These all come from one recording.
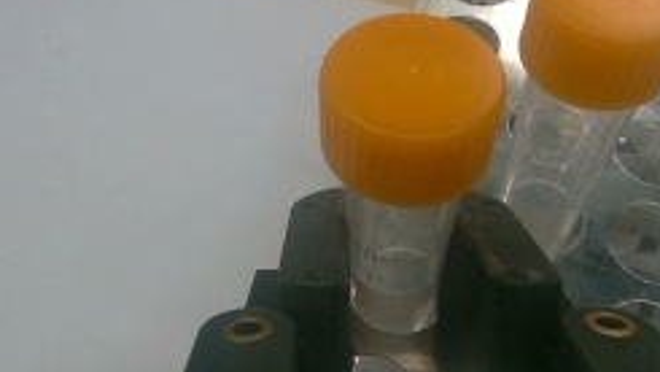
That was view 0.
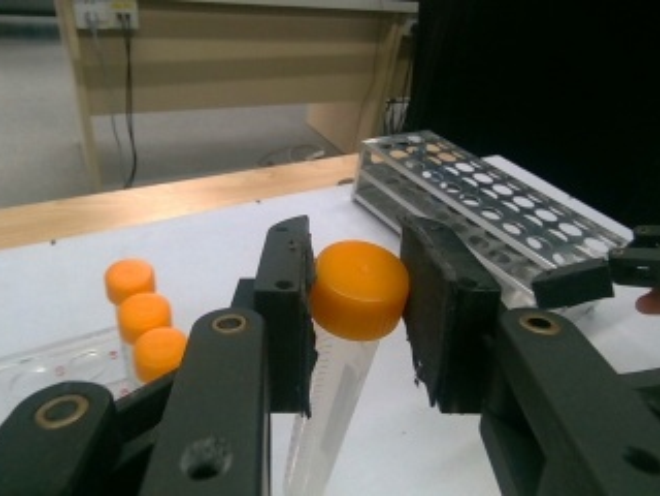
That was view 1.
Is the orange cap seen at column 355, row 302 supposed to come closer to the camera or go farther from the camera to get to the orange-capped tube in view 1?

Farther.

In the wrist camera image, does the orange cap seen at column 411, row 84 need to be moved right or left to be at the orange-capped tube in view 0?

Right.

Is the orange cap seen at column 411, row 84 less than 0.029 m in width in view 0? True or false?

True.

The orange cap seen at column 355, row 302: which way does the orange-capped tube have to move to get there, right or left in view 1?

Right.

